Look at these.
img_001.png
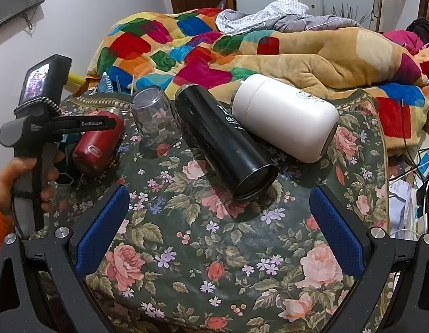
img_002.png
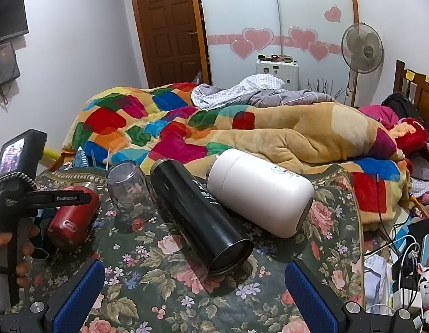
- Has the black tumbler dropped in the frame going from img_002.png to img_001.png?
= no
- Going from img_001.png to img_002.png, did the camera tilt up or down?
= up
